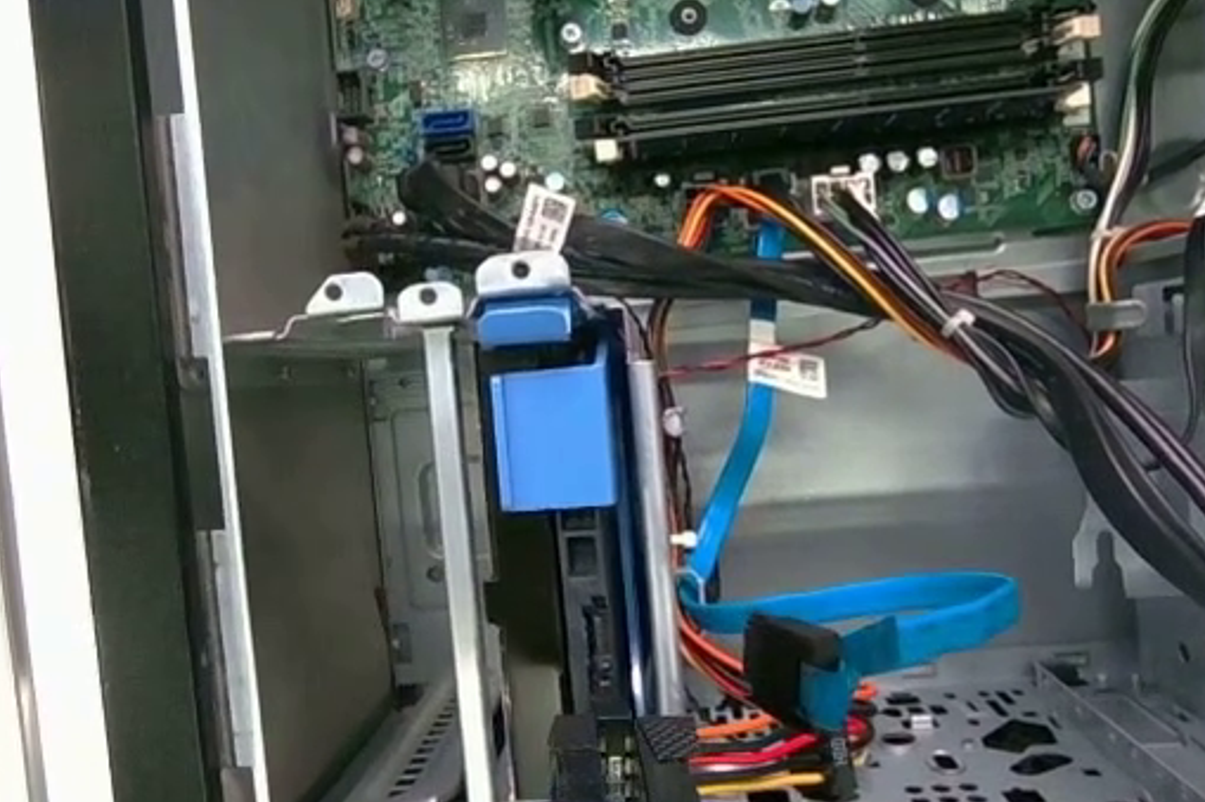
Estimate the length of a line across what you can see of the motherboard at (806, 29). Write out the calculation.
Actual size ≈ 24.1 cm
Edge pixels: (334, 29), (1094, 29)
Size in pixels = 1094 - 334 = 760 px
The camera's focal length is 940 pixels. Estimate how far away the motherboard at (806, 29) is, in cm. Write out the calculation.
Distance = focal length * actual size / size in pixels = 940 * 24.1 / 760 = 29.8 cm
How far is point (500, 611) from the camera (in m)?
0.183
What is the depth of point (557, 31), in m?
0.314
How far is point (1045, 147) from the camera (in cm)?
29.8
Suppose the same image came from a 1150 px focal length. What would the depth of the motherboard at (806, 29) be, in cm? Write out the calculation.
Distance = focal length * actual size / size in pixels = 1150 * 24.1 / 760 = 36.5 cm
